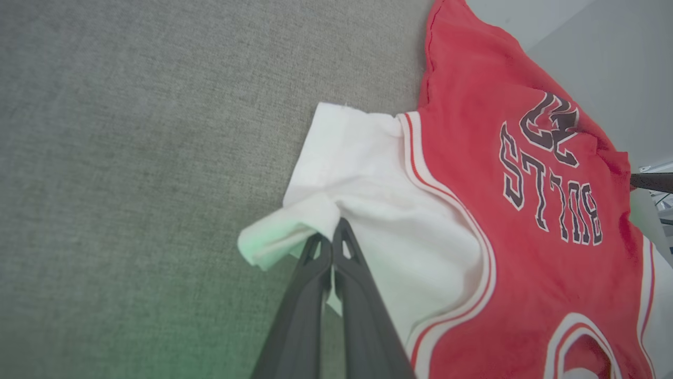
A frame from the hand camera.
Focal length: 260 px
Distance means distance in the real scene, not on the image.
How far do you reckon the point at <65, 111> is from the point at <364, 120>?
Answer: approximately 12.9 cm
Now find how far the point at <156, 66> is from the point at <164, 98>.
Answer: approximately 1.7 cm
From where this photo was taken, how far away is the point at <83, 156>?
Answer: approximately 9.2 cm
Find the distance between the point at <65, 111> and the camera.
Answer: approximately 9.3 cm
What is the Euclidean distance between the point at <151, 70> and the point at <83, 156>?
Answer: approximately 4.5 cm
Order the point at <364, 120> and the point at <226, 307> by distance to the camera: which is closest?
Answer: the point at <226, 307>
